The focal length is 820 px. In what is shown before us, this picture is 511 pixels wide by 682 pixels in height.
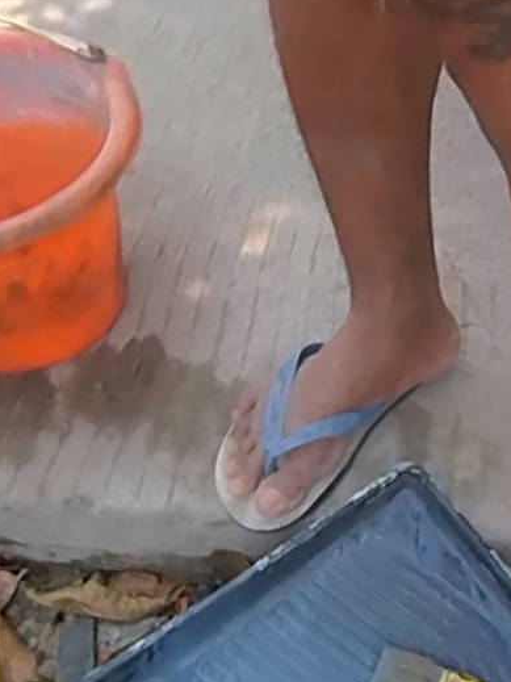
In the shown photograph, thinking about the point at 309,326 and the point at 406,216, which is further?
the point at 309,326

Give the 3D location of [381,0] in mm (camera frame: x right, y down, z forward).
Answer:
(71, -184, 477)

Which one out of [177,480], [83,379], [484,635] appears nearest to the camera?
[484,635]

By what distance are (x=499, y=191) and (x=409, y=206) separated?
12.53 inches

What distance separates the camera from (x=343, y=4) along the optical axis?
0.481 meters

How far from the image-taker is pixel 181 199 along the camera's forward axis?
923mm

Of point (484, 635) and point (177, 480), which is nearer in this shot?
point (484, 635)

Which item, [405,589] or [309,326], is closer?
[405,589]

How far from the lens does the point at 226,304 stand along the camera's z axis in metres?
0.802

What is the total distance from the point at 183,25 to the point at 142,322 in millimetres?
563

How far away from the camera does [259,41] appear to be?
44.71 inches

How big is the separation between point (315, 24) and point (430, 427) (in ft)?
1.081

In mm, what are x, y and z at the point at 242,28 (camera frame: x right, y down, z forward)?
(-14, -410, 1167)

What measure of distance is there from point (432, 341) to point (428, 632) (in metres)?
0.228

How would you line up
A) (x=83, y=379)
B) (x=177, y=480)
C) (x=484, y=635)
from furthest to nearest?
(x=83, y=379) → (x=177, y=480) → (x=484, y=635)

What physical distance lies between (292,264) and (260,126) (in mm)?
241

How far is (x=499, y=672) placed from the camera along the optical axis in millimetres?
563

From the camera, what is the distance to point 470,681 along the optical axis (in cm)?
55.0

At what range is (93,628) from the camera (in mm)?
684

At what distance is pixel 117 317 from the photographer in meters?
0.793

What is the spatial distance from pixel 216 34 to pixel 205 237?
1.366 ft

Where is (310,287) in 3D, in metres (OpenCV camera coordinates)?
(0.055, -0.049, 0.804)

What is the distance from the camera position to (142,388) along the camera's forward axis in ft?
2.416
